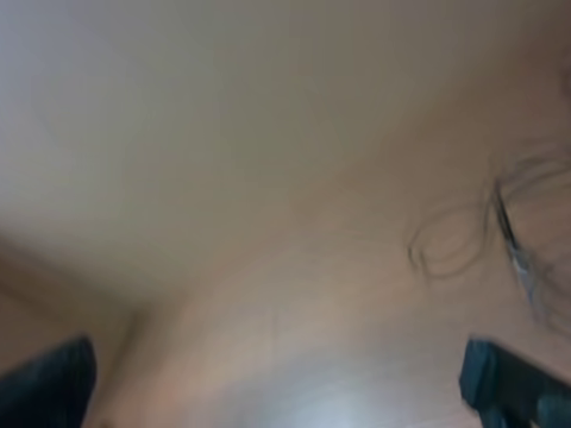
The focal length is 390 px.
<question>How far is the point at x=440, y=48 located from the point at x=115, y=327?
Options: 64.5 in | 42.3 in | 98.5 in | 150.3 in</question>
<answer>42.3 in</answer>
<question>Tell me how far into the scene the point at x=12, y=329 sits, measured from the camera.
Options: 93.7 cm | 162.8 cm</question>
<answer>93.7 cm</answer>
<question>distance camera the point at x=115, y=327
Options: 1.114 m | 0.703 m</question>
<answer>1.114 m</answer>
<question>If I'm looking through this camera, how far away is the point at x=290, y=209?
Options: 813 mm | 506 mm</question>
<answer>813 mm</answer>
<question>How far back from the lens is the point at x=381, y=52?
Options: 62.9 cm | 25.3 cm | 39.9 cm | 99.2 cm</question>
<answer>62.9 cm</answer>
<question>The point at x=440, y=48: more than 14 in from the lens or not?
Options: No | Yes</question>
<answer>Yes</answer>
